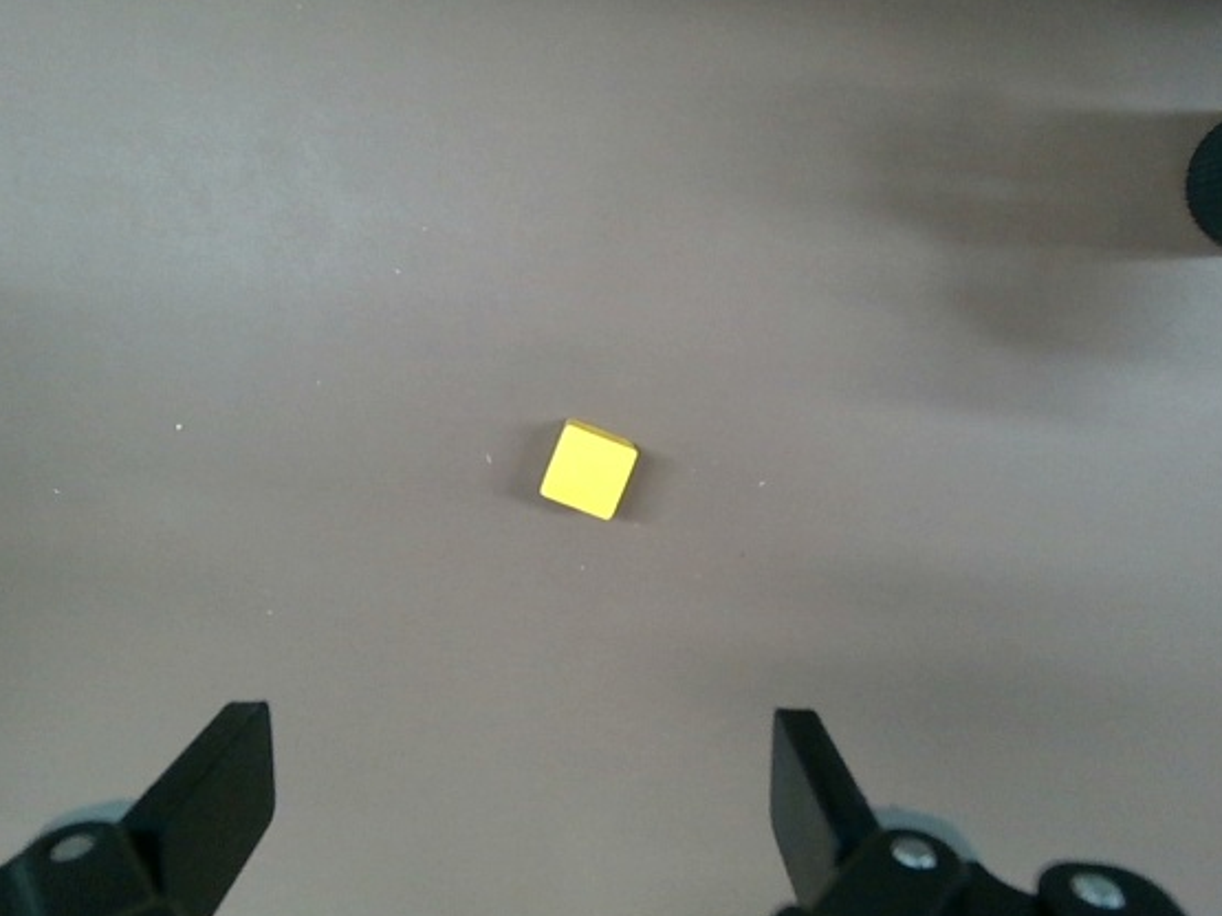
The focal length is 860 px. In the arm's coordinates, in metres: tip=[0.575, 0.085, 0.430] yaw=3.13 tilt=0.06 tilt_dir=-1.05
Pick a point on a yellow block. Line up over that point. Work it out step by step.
Yellow block: pixel (593, 461)
Where the gripper would land: (584, 475)
Offset right in the image ≈ 0.006 m
Offset up in the image ≈ 0.009 m
Image right, in the arm's axes = (cos(yaw), sin(yaw)) = (cos(3.13), sin(3.13)) = (-1.000, 0.012)
Image up, in the arm's axes = (-sin(yaw), cos(yaw)) = (-0.012, -1.000)
Move = offset right × image right + offset up × image up = 0.006 × (-1.000, 0.012) + 0.009 × (-0.012, -1.000) = (-0.006, -0.009) m
New position = tip + move = (0.575, 0.085) + (-0.006, -0.009) = (0.569, 0.076) m
Distance to move = √((-0.006)² + (-0.009)²) = 0.011 m
Lined up before the move (within 0.02 m)? 0.011 < 0.02, so yes
